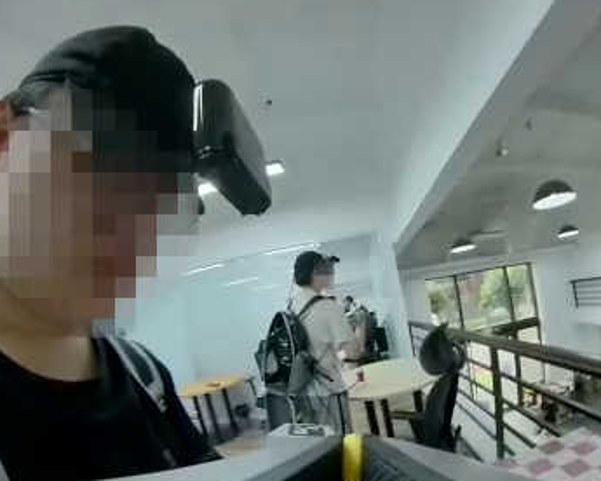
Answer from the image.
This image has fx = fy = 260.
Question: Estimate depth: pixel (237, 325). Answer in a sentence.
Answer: Pixel (237, 325) sits about 3.64 m away.

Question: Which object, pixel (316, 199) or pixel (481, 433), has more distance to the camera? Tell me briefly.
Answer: Farther: pixel (316, 199)

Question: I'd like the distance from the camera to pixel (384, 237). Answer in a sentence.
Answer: I'd say 3.52 m.

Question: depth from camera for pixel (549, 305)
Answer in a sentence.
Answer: It's roughly 4.79 m from the lens.

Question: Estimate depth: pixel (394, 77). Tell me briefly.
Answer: 2.31 m, roughly.

